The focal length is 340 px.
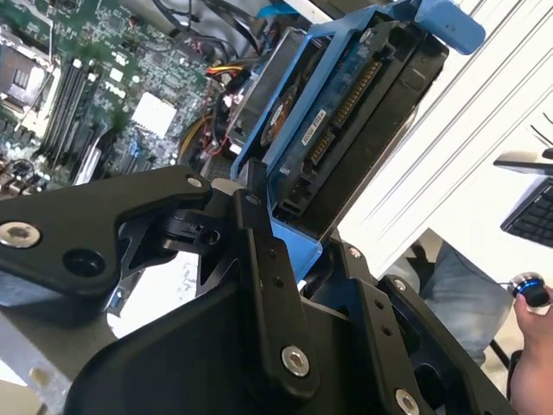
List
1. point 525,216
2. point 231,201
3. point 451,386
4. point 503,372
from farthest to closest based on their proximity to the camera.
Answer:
point 503,372
point 525,216
point 231,201
point 451,386

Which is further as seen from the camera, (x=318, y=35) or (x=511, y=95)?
(x=511, y=95)

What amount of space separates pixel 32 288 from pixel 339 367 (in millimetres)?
65

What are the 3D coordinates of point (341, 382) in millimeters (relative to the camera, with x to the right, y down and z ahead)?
(15, 39, 75)

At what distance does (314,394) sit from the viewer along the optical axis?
0.206ft

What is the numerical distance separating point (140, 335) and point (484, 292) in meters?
1.099

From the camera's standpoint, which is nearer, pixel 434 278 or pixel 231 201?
pixel 231 201

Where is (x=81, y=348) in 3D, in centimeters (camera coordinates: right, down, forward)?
(-3.6, 2.6, 6.2)

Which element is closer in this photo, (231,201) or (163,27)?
(231,201)

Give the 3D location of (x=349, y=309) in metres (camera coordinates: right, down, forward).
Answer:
(0.022, 0.030, 0.099)

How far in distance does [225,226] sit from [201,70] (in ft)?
1.242

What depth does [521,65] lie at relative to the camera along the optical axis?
46.0cm

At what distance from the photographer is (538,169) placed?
533mm

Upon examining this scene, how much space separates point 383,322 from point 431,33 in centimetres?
9.4

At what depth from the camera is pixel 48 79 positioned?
0.432 metres

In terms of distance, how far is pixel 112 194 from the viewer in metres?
0.087

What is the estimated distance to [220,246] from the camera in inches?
4.39

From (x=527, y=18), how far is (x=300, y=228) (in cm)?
49.9

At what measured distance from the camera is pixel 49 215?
2.84 inches

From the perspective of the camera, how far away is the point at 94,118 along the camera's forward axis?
0.457 metres

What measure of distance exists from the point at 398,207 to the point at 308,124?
0.470 m

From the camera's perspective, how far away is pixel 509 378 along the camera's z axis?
0.960 m

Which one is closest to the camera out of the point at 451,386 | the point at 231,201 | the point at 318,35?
the point at 451,386
